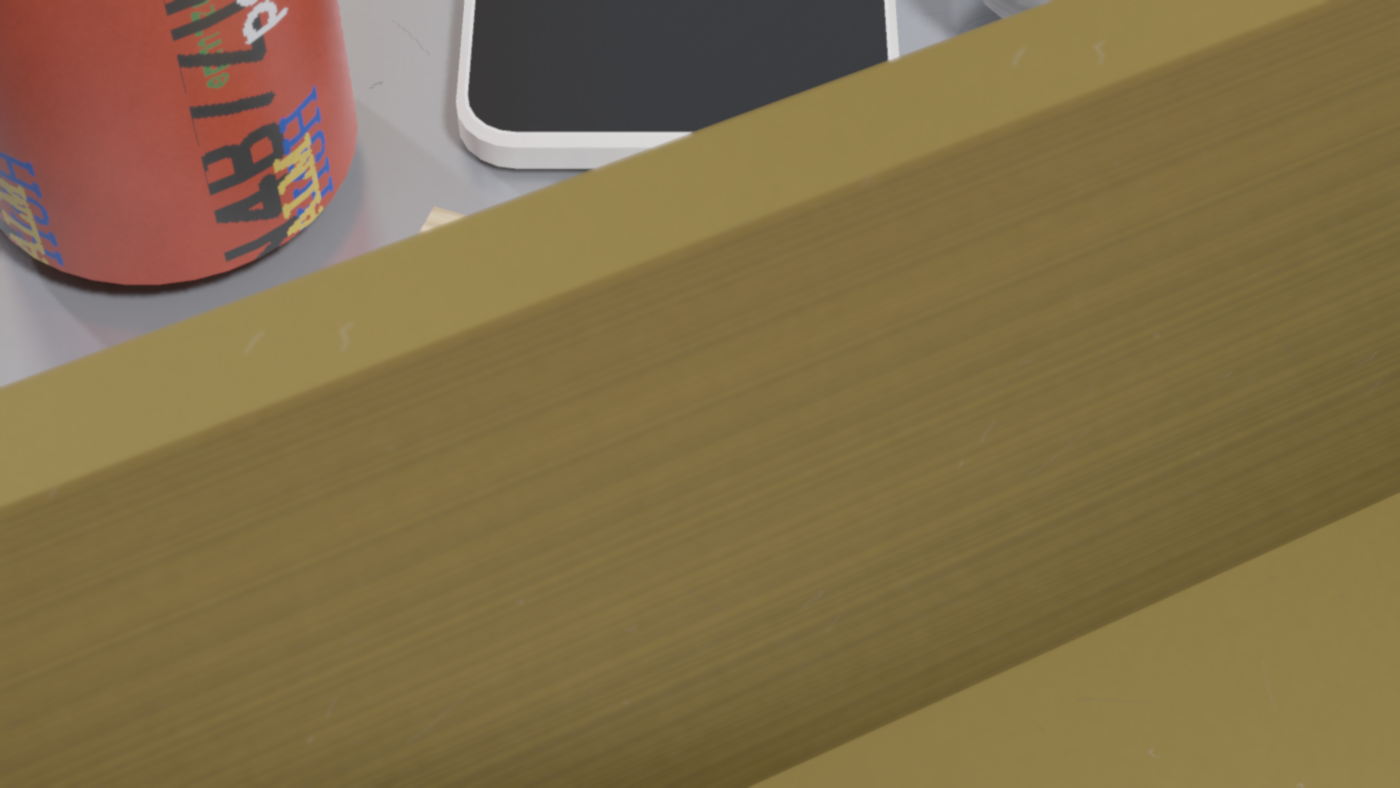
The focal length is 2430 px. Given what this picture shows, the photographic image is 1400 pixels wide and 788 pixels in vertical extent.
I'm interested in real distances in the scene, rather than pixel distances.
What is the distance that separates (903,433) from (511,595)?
0.049 meters

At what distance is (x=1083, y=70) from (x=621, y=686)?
0.095 meters

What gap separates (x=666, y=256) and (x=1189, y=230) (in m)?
0.072

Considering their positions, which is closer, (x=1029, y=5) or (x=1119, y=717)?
(x=1119, y=717)

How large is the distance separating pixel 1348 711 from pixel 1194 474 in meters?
0.044

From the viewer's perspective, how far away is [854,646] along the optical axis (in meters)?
0.313

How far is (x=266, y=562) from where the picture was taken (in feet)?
0.786

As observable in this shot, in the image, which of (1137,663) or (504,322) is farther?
(1137,663)

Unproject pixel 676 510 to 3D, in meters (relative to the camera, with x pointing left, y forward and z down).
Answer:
(0.003, 0.268, 0.013)

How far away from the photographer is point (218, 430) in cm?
22.1

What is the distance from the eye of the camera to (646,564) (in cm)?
27.4

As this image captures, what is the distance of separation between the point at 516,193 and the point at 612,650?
0.432ft

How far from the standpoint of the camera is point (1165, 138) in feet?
0.849

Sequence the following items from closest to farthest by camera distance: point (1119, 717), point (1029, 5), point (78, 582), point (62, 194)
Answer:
1. point (78, 582)
2. point (1119, 717)
3. point (62, 194)
4. point (1029, 5)

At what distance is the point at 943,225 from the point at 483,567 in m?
0.061

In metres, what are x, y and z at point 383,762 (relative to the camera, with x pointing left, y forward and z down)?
(0.036, 0.279, 0.042)

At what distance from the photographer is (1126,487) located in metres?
0.315

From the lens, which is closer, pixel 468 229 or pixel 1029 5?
pixel 468 229

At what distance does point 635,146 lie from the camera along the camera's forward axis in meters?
0.396

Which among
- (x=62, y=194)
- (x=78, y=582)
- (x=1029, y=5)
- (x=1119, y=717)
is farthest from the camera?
(x=1029, y=5)

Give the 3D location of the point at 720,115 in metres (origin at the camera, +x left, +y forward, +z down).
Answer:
(-0.003, 0.398, -0.046)

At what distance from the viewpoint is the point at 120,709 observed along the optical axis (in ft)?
0.809

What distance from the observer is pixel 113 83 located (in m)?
0.344
